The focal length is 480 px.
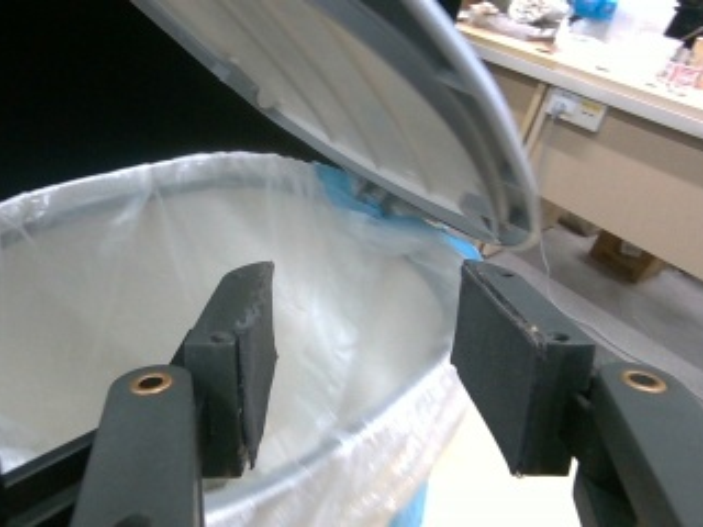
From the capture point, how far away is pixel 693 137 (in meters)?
1.29

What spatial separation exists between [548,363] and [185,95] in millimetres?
797

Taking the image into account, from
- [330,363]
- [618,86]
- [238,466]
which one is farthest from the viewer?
[618,86]

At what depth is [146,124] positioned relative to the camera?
2.545ft

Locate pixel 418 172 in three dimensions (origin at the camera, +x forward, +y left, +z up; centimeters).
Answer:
(21.1, -2.9, 4.0)

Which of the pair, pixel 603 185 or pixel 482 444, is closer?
pixel 482 444

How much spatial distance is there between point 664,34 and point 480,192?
7.094ft

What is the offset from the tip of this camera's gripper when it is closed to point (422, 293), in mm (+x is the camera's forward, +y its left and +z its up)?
(121, -32, -8)

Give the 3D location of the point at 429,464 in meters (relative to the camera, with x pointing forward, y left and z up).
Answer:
(0.159, -0.025, -0.066)

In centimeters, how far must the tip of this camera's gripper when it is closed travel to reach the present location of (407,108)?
7.2

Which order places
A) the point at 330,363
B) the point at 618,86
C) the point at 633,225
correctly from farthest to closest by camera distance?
the point at 633,225 > the point at 618,86 > the point at 330,363

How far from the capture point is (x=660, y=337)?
1.67 m

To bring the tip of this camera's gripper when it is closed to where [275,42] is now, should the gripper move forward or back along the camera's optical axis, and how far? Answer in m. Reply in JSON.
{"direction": "forward", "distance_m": 0.062}

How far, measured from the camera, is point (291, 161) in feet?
0.91

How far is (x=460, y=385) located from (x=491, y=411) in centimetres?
8.4

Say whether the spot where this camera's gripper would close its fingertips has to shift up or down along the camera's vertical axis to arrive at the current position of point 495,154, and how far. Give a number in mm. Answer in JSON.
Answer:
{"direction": "up", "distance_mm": 33}

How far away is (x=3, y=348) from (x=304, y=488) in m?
0.17

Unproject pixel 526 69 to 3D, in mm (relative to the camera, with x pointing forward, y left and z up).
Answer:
(1515, -541, 606)

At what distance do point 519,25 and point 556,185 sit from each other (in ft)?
1.89

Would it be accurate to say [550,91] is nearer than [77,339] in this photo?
No

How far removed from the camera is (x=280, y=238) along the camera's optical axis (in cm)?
30.0

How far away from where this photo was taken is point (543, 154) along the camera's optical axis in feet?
5.21

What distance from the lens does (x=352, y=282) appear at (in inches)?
10.51

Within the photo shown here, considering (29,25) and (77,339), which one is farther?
(29,25)

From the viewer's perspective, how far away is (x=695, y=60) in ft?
4.64

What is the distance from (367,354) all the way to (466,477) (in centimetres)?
20.4

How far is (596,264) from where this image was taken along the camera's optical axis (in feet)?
6.47
